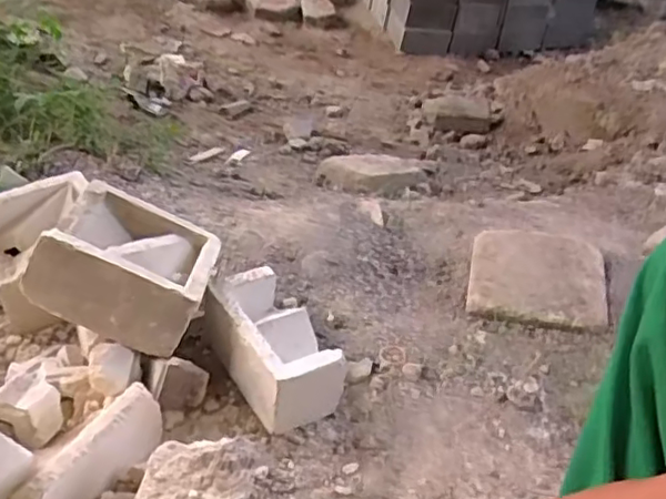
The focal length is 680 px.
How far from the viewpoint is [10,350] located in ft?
3.008

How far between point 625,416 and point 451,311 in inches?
22.31

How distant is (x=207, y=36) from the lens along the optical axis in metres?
2.314

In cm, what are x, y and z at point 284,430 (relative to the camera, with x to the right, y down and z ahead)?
(-5.9, 22.2, 83.5)

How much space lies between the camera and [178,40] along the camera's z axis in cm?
224.7

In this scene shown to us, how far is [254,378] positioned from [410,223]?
54.1cm

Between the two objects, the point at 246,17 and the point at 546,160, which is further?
the point at 246,17

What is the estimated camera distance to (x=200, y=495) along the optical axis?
665 mm

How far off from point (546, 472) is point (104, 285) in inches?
22.23

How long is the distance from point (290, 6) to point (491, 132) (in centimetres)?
95.6

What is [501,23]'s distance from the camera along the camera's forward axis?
2.611m

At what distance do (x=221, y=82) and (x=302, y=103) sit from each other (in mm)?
274

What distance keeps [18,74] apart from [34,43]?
0.214 meters

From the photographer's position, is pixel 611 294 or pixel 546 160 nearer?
pixel 611 294

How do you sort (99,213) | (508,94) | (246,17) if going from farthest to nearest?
(246,17), (508,94), (99,213)

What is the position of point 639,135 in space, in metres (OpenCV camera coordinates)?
(0.727, -0.269, 1.615)

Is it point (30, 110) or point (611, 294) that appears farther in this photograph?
point (30, 110)

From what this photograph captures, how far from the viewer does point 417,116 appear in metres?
2.037

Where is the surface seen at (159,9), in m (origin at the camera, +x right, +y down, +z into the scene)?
(-0.587, -0.813, 2.306)

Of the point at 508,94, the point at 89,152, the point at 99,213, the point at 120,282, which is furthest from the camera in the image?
the point at 508,94

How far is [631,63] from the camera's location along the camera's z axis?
185.3 cm

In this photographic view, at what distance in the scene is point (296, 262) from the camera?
3.539 ft

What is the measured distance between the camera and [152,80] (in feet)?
6.492
